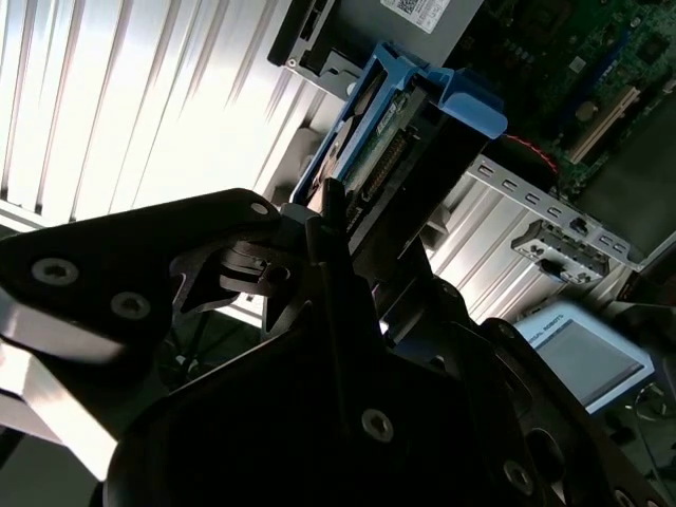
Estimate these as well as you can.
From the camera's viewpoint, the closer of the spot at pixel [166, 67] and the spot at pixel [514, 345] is the spot at pixel [514, 345].
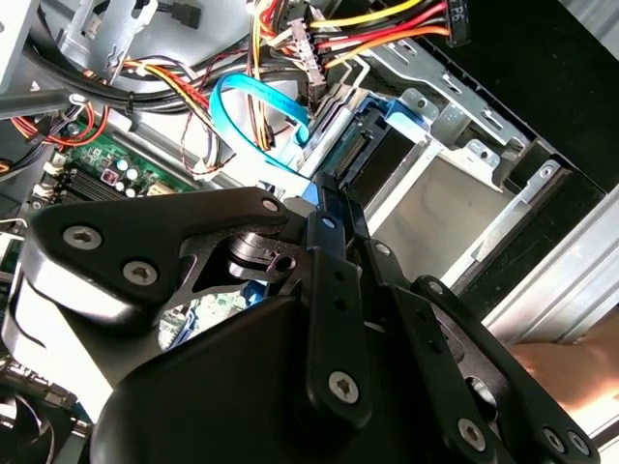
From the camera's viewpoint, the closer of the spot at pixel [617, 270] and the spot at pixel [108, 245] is the spot at pixel [108, 245].
